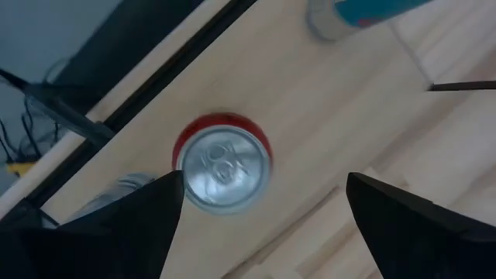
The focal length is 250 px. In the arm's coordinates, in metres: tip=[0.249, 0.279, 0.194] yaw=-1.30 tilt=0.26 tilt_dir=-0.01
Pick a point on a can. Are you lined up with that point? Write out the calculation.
Can: pixel (221, 152)
Going straight down, the gripper lands at: (262, 168)
Offset right in the picture ≈ -0.024 m
Offset up in the picture ≈ 0.011 m
Picture right, in the arm's axes = (cos(yaw), sin(yaw)) = (cos(-1.30), sin(-1.30)) = (0.267, -0.964)
Picture up, in the arm's axes = (-sin(yaw), cos(yaw)) = (0.964, 0.267)
Move = offset right × picture right + offset up × picture up = -0.024 × (0.267, -0.964) + 0.011 × (0.964, 0.267) = (0.004, 0.026) m
Target = tip + move = (0.249, 0.279) + (0.004, 0.026) = (0.253, 0.305) m
Distance to move = √(0.004² + 0.026²) = 0.026 m
Lined up (within 0.02 m)? 0.026 ≥ 0.02, so no
